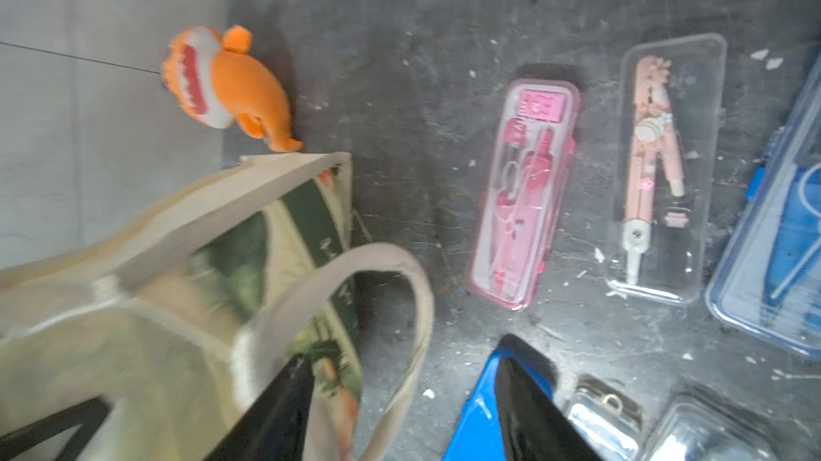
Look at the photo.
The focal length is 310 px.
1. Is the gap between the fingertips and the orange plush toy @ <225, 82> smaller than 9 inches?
No.
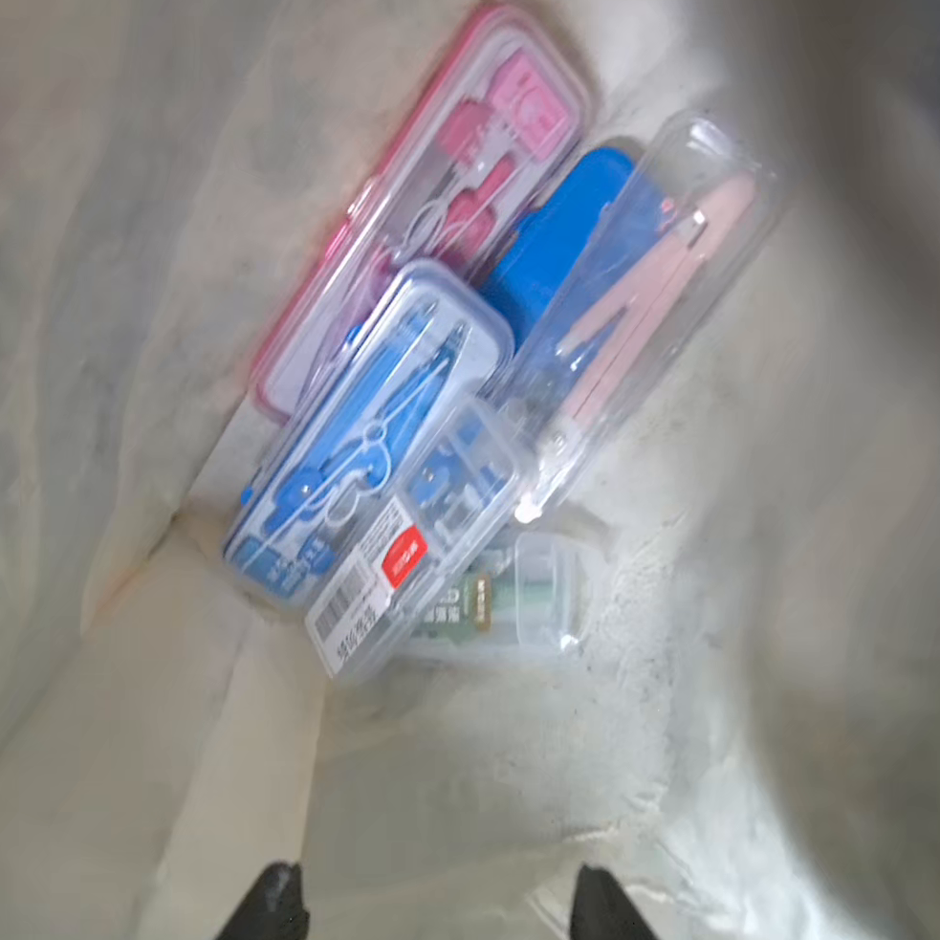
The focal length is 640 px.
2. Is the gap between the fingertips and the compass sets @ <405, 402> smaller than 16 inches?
Yes.
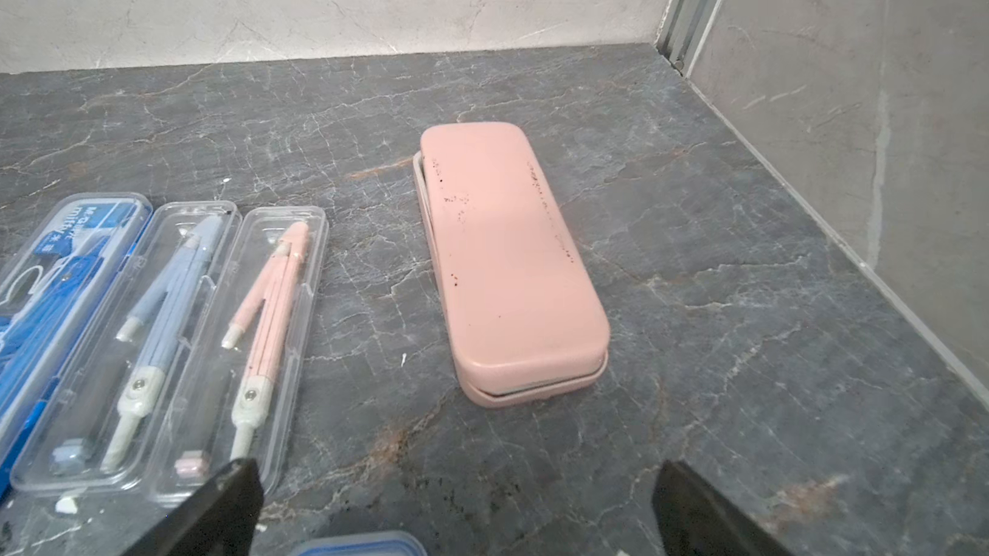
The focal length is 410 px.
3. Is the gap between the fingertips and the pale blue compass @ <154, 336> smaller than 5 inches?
No.
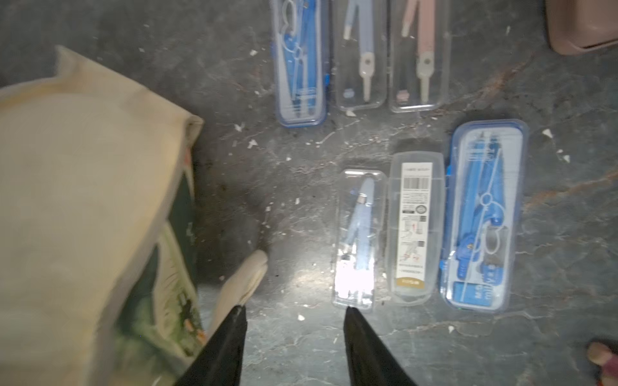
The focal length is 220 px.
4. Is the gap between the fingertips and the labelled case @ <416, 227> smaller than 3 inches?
No.
